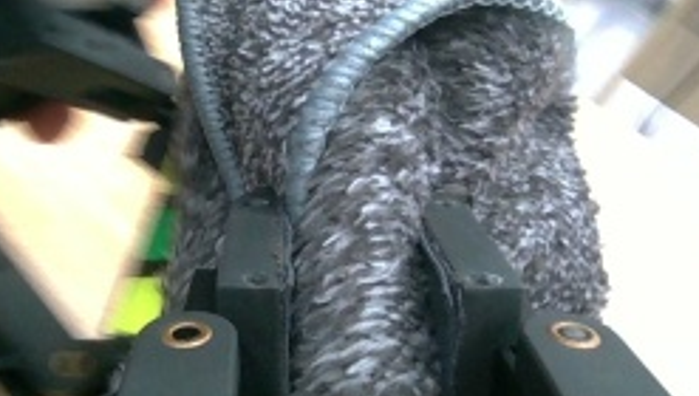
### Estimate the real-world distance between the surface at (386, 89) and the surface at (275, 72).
~0.017 metres

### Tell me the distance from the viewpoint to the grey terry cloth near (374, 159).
~0.091 metres

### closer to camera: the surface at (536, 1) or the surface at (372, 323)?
the surface at (372, 323)

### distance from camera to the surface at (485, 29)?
~0.105 metres

